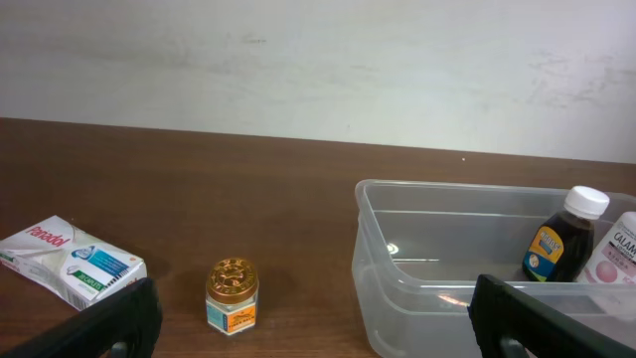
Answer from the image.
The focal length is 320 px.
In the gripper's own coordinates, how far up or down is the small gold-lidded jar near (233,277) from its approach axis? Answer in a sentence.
In the gripper's frame, the vertical correction needed to align with the small gold-lidded jar near (233,277) is 4.1 inches down.
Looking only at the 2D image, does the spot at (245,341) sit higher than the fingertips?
No.
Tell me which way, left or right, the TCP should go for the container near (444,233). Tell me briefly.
Confirmed: right.
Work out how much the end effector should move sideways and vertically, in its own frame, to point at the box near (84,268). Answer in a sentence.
The sideways and vertical offset from the gripper's axis to the box near (84,268) is 7.4 inches to the left and 4.1 inches down.
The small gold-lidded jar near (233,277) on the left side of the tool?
Yes.
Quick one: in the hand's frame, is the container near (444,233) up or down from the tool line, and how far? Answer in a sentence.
In gripper coordinates, the vertical correction needed to align with the container near (444,233) is 5.2 inches down.
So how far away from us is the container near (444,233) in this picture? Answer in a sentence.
The camera is 13.7 inches from the container near (444,233).
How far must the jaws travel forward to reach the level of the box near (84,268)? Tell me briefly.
5.0 inches.
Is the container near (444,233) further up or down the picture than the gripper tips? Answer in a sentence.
The container near (444,233) is further up in the picture.
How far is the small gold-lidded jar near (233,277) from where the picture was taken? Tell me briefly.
Looks like 9.7 inches.
